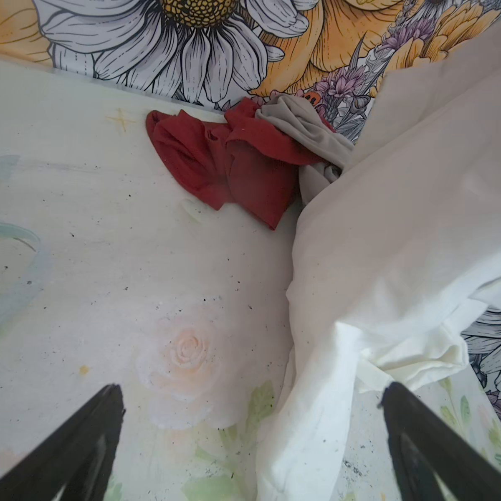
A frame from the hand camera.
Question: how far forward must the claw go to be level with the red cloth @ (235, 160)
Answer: About 12.4 inches.

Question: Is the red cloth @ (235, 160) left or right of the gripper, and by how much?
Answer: Roughly 0.8 inches left.

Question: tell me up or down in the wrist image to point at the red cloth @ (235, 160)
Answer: I'd say up.

